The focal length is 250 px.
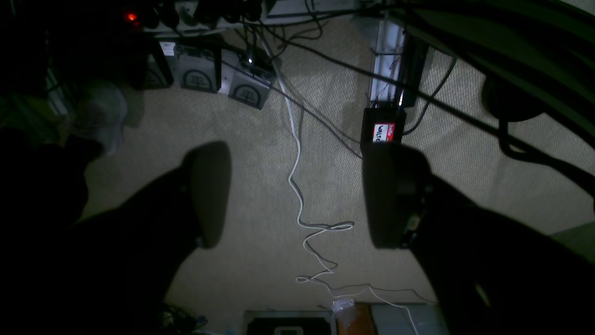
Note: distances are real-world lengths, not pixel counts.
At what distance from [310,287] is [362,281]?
0.860 ft

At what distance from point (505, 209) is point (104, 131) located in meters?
1.331

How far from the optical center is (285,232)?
3.413 ft

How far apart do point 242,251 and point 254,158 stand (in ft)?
1.705

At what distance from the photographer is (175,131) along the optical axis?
2.605 feet

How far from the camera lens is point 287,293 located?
52.06 inches

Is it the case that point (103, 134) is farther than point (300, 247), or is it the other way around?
point (300, 247)

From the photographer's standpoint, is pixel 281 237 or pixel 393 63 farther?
pixel 281 237

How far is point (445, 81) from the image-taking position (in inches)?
26.72

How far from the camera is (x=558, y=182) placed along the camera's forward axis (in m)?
0.854

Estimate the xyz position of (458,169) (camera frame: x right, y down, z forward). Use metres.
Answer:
(0.520, -0.001, 0.838)

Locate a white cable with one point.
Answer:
(295, 189)

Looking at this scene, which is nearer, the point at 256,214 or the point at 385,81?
the point at 385,81

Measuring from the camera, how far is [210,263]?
1.205 m

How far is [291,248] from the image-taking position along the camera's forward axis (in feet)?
3.613

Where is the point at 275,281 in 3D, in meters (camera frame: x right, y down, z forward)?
(-0.132, 0.559, 1.263)

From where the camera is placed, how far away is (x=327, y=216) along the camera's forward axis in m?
0.978

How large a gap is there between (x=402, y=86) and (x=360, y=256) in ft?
2.528
